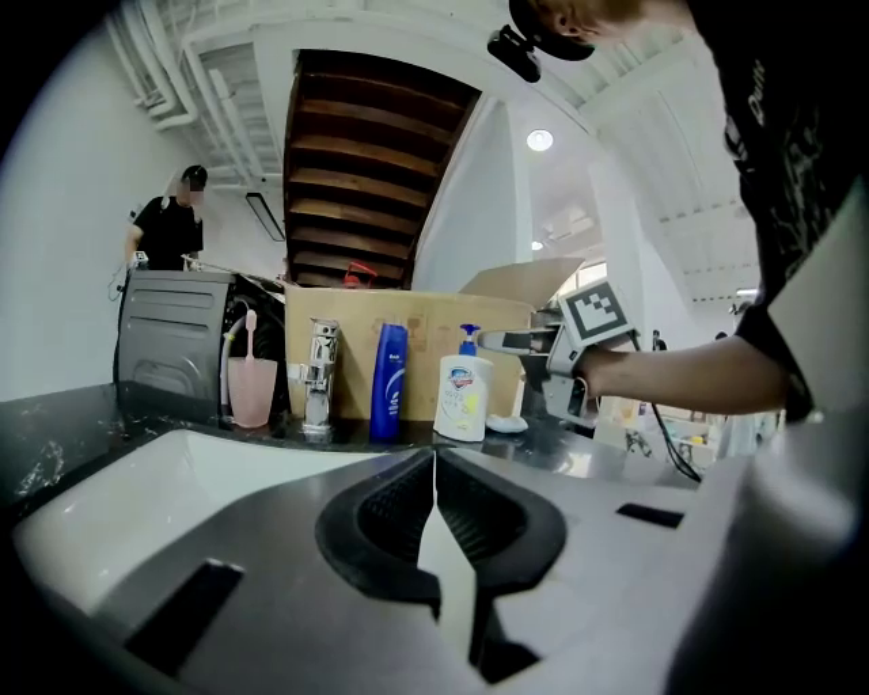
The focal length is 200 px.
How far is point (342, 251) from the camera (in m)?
2.000
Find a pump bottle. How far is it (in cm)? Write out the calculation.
Position in the image: (465, 395)
Opposite edges: (440, 379), (489, 386)
Span in pixels = √((489 - 440)² + (386 - 379)²) = 49 px
Real span ≈ 8.3 cm
Distance = focal length × real span / span in pixels = 200 × 8.3 / 49 = 33.9 cm
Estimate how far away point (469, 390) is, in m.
0.332
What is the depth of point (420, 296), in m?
0.376
